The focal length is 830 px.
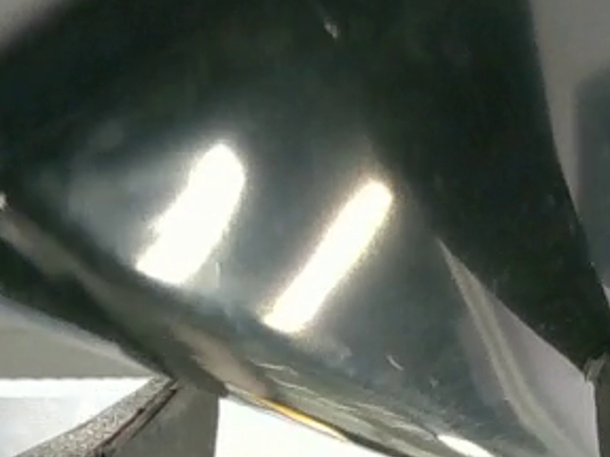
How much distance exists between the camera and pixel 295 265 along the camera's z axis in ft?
0.347

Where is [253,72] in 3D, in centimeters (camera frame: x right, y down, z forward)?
(-0.5, -1.5, 8.5)

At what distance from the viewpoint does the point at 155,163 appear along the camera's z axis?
0.293ft

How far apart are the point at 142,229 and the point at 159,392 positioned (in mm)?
33

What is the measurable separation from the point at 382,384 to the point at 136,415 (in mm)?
42

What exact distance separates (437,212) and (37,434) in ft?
1.441

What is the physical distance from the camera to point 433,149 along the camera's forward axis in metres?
0.098

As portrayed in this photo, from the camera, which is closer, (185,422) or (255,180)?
(255,180)

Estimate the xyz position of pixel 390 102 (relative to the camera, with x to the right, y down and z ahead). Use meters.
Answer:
(0.010, -0.014, 0.091)

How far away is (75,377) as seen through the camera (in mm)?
453

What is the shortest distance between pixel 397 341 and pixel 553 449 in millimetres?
67

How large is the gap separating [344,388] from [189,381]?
25 millimetres

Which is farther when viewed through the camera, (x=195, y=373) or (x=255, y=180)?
(x=195, y=373)

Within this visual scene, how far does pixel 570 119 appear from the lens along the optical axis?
99 millimetres

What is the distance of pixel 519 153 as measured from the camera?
0.102 metres

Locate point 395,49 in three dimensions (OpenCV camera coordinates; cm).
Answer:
(0.9, -1.9, 8.6)

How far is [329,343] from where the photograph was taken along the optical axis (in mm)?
120

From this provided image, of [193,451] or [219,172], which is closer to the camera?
[219,172]

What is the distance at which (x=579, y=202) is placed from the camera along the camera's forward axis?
112 millimetres

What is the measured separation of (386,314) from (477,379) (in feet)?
0.106

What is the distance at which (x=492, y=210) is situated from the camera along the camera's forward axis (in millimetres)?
109
